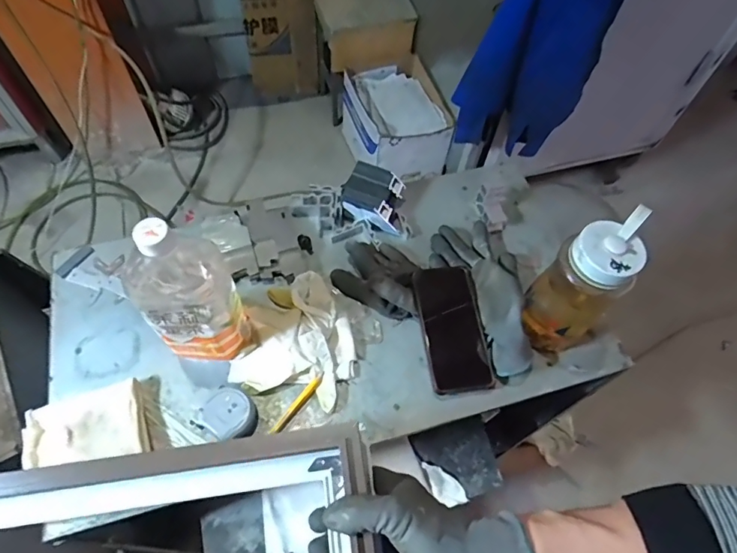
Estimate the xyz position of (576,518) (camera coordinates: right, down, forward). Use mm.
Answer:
(170, 197, 388)

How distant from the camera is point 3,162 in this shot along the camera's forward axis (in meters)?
1.871

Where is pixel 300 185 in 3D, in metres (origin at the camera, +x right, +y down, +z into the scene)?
(-0.298, -0.397, 2.080)

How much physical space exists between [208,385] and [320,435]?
210mm

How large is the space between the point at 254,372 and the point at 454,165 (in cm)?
154.3

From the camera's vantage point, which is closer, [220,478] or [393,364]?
[220,478]

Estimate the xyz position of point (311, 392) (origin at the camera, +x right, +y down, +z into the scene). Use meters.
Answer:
(-0.068, 0.138, 0.566)

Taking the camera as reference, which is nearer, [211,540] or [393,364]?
[393,364]

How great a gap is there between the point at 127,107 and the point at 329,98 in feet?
2.716

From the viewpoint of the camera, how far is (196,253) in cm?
48.0

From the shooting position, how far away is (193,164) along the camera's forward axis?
1.864m

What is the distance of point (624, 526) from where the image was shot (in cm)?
37.9

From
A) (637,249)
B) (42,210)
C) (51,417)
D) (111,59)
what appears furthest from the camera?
(42,210)

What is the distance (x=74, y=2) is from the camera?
144.9 cm

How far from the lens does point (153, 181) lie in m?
2.038

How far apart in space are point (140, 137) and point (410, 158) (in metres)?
1.089

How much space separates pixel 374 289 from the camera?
0.609 m

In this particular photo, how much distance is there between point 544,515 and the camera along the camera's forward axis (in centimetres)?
39.1

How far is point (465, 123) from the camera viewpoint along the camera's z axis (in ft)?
4.769

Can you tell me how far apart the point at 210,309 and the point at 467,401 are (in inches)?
12.54

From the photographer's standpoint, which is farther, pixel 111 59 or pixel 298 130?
pixel 298 130

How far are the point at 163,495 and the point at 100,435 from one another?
10.7 centimetres

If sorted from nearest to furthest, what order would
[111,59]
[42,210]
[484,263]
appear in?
[484,263], [111,59], [42,210]
